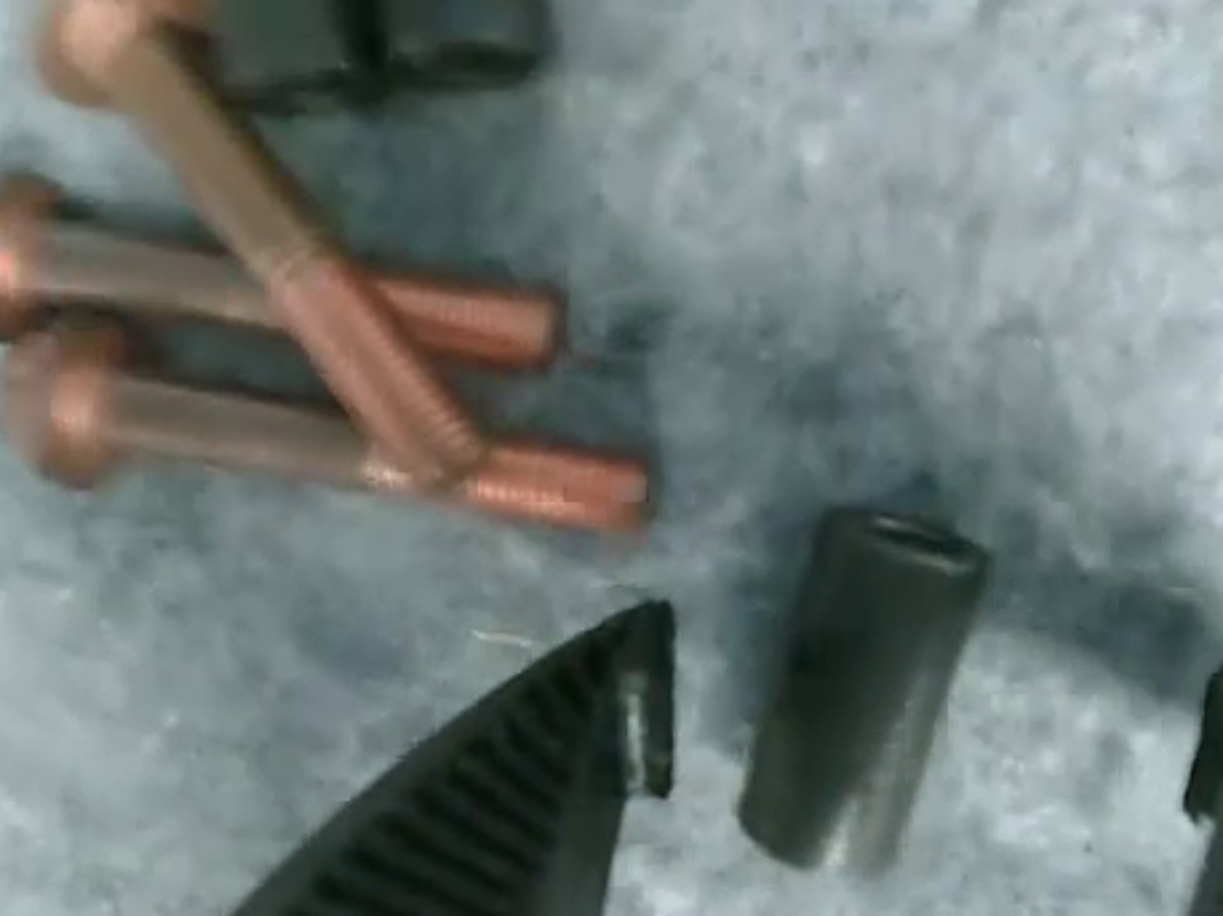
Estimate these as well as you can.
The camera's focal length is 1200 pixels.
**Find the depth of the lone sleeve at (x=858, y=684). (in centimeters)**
11.6 centimeters.

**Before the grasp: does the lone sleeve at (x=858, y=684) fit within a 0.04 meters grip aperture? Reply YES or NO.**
YES.

